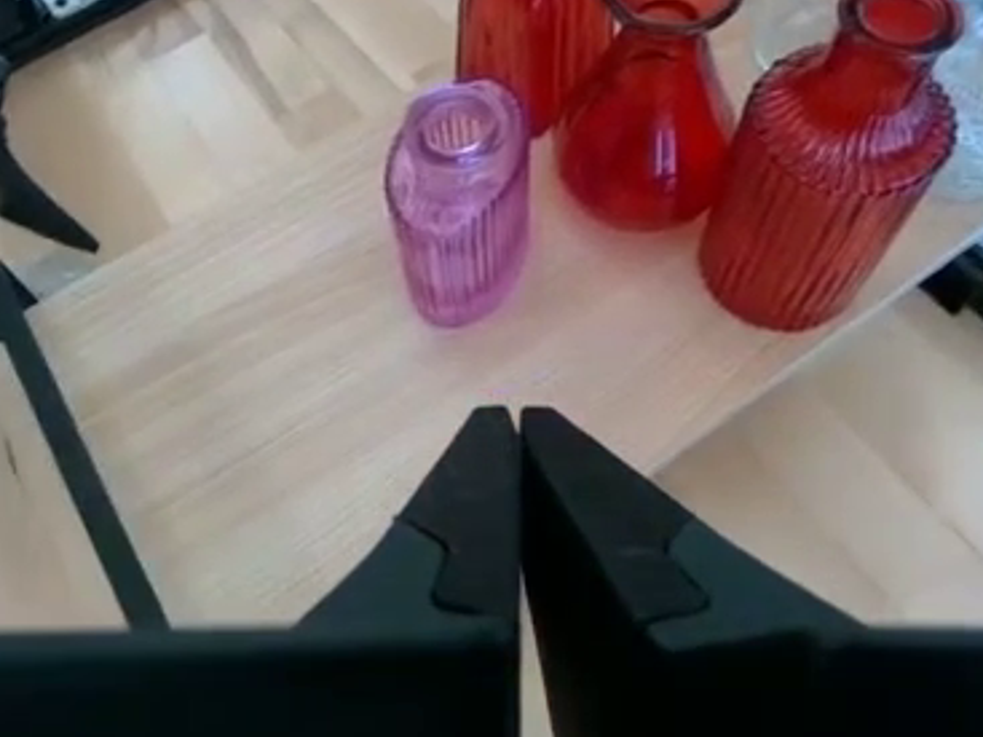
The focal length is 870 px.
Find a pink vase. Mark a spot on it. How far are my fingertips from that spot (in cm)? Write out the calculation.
Where the fingertips would meet: at (498, 454), depth ≈ 10.9 cm
Pink vase: at (459, 199), depth ≈ 28.2 cm
Forward = object depth − fingertip depth = 28.2 − 10.9 = 17.3 cm
Right of the fingertips ≈ 0.4 cm
Down from the fingertips ≈ -5.3 cm
Distance = √(forward² + right² + down²) = √(17.3² + 0.4² + (-5.3)²) = 18.1 cm
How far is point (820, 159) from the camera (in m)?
0.24
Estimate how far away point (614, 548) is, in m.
0.07
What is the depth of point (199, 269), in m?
0.36
